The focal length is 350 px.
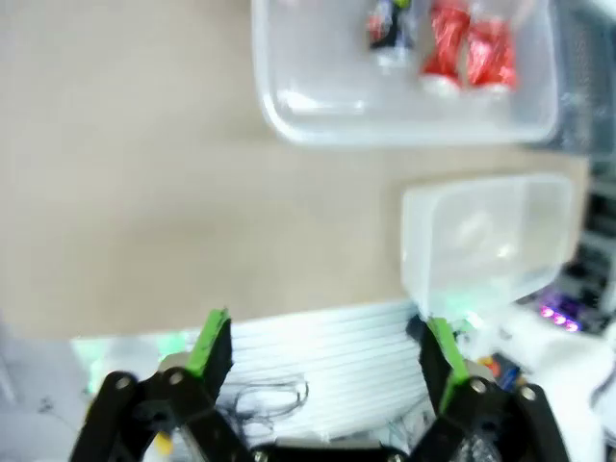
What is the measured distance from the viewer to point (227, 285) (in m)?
0.480

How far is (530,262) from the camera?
0.671 metres

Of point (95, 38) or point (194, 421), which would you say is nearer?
point (194, 421)

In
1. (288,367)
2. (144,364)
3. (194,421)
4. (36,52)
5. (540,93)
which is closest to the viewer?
(194,421)

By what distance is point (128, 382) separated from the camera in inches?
3.52

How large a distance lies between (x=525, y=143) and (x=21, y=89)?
849mm

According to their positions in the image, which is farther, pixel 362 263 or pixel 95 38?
pixel 362 263

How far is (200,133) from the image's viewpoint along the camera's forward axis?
41.4cm

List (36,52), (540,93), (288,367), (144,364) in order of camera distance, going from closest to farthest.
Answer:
(36,52) → (540,93) → (144,364) → (288,367)

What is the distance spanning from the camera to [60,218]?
38.5 cm

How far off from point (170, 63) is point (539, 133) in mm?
558

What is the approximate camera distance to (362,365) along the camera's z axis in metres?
0.843

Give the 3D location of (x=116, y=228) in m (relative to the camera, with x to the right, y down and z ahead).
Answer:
(-0.251, -0.010, 0.414)

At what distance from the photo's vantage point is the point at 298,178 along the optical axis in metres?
0.467

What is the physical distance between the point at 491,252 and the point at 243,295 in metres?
0.472

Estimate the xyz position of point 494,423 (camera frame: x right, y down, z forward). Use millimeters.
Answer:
(55, 55, 82)

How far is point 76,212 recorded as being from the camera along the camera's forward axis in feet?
1.282

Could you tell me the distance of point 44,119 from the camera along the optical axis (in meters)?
0.344

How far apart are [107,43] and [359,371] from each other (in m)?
0.868

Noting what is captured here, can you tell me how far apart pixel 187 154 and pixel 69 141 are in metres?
0.163

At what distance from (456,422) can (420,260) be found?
44.2cm

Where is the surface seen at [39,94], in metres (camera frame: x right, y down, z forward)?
(-0.350, -0.184, 0.332)
